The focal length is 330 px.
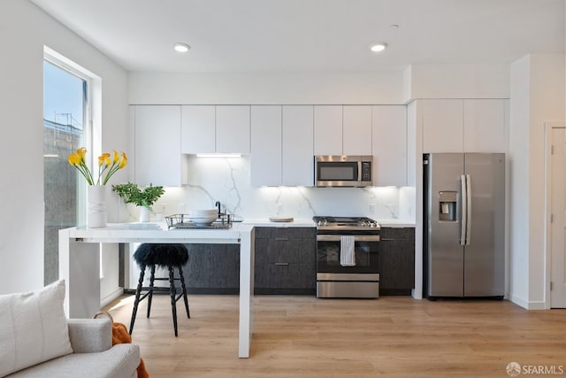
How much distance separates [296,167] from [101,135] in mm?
2269

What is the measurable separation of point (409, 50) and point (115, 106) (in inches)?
133

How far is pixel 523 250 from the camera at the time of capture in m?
3.60

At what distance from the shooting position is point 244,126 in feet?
13.7

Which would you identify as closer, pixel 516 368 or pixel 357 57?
pixel 516 368

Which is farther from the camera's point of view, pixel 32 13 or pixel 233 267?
pixel 233 267

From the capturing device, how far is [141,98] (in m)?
4.16

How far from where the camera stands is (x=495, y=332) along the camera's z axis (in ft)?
9.74

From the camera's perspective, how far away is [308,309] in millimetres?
3520

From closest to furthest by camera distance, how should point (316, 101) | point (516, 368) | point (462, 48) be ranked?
1. point (516, 368)
2. point (462, 48)
3. point (316, 101)

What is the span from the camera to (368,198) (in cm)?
445

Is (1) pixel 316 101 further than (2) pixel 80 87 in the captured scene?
Yes

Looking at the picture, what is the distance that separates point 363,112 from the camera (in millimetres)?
4148

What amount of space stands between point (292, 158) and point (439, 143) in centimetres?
177

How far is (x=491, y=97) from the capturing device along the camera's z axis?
151 inches

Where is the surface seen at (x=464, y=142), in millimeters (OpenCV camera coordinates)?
(2144, -553, 3857)

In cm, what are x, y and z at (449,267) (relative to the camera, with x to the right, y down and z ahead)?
(191, 90, 375)

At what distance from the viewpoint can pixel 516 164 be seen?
3.69 metres

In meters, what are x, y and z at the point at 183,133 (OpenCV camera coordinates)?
(-1.27, -0.71, 4.16)

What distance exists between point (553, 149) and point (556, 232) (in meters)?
0.89

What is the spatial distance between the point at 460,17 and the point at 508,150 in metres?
1.85

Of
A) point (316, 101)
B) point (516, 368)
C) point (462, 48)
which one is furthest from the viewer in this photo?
point (316, 101)

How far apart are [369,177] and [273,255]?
153 centimetres
